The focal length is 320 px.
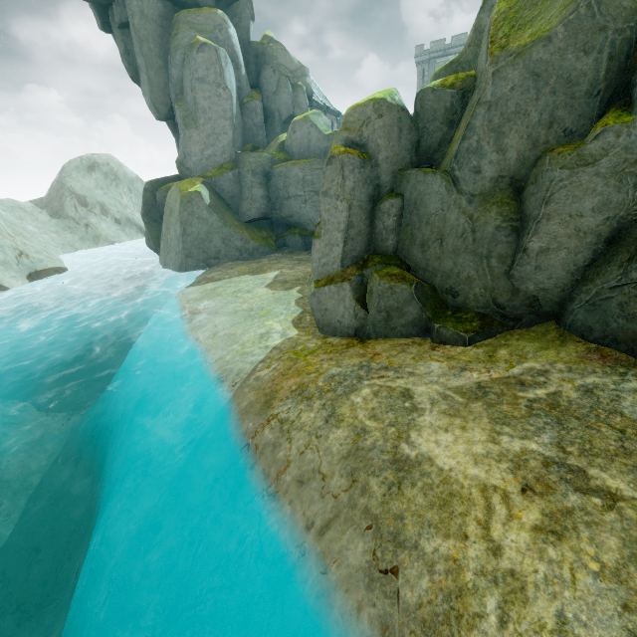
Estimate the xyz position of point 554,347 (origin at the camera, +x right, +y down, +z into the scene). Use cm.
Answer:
(436, 54, 588)

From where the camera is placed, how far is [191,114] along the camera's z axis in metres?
22.4

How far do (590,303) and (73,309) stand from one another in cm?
3017

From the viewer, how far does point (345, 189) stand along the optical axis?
7.89 metres

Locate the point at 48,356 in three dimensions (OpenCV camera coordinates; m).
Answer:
(-16.89, 2.39, 19.91)

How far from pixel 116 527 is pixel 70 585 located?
5934 millimetres

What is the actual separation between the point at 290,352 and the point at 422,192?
5089 millimetres

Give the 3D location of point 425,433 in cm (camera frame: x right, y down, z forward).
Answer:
(156, 167, 464)

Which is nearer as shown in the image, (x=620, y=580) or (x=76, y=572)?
(x=620, y=580)

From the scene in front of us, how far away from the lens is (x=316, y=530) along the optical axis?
4.39 metres

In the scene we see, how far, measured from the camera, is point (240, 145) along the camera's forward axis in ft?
80.1

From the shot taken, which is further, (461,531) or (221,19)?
(221,19)

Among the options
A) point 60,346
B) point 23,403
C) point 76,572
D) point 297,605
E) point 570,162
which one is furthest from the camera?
point 60,346

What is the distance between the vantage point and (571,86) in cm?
539

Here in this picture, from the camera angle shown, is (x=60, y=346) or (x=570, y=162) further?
(x=60, y=346)

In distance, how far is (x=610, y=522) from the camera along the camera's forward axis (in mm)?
3209

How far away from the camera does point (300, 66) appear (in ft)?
87.8

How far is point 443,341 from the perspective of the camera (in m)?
7.01

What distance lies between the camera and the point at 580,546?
311 centimetres

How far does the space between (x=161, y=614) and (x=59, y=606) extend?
7988mm

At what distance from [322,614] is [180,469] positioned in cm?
425

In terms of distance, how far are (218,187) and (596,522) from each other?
2473 centimetres

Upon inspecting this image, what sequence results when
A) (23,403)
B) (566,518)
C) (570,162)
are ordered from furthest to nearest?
(23,403) → (570,162) → (566,518)
